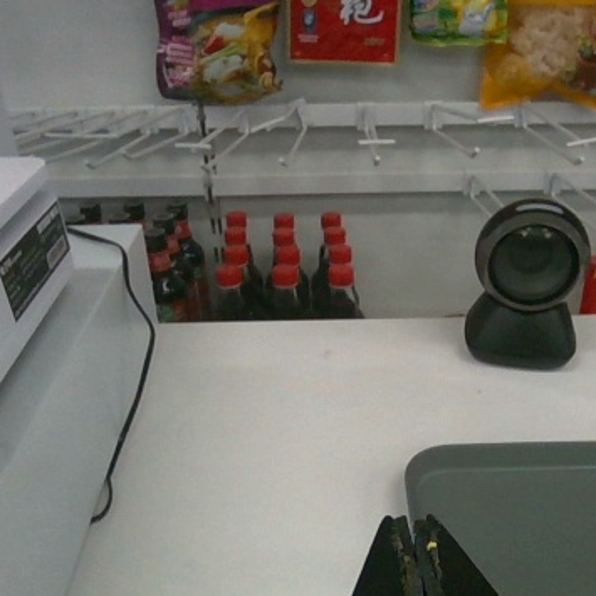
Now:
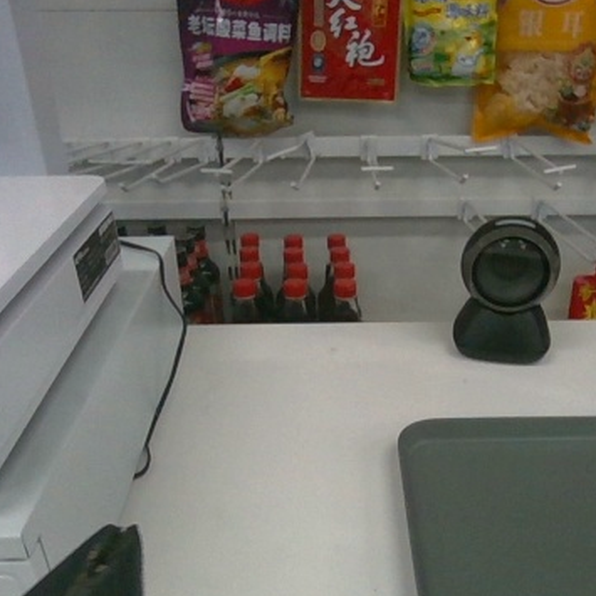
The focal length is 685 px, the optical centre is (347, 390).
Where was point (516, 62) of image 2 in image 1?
[530, 19]
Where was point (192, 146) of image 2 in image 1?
[170, 115]
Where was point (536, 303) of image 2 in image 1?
[562, 300]
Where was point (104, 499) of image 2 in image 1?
[46, 566]
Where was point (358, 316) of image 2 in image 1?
[355, 305]
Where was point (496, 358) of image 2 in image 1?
[514, 363]
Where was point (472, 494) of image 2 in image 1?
[494, 540]
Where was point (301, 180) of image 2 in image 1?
[291, 153]
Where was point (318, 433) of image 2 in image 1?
[310, 460]
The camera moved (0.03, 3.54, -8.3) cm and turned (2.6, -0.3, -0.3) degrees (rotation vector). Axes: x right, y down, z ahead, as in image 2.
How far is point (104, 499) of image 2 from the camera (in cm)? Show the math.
In image 1: (46, 566)
Lens distortion: small
Without the rotation = (46, 566) rotated by (-2.6, 0.3, 0.3) degrees = (45, 598)
Disparity in y = 598 - 499 = 99 px
Pixels from centre = 598 - 390 = 208 px
Depth = (focal length * move down - pixels from centre * move ahead) / disparity = (685 * 3.54 - 208 * (-8.3)) / 99 = (2424.9 - (-1726.4)) / 99 = 4151.3 / 99 = 41.9 cm
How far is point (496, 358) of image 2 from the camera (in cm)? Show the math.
In image 1: (514, 363)
Lens distortion: small
Without the rotation = (514, 363) rotated by (-2.6, 0.3, 0.3) degrees = (518, 395)
Disparity in y = 395 - 358 = 37 px
Pixels from centre = 395 - 390 = 5 px
Depth = (focal length * move down - pixels from centre * move ahead) / disparity = (685 * 3.54 - 5 * (-8.3)) / 37 = (2424.9 - (-41.5)) / 37 = 2466.4 / 37 = 66.7 cm
